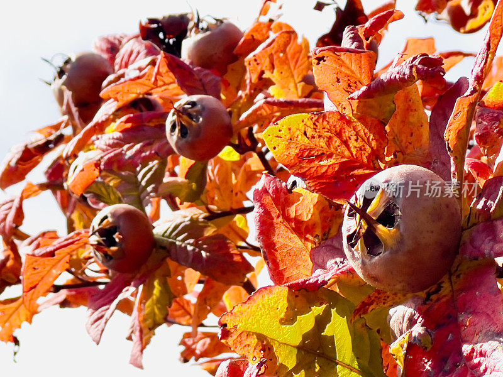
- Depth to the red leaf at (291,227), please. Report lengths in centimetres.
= 35.3
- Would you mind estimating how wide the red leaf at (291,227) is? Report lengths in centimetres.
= 3.5
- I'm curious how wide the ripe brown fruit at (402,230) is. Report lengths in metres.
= 0.040
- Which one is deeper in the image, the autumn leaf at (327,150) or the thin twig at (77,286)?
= thin twig
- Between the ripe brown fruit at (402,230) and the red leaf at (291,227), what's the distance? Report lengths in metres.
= 0.059
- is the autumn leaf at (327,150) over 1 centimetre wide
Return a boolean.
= true
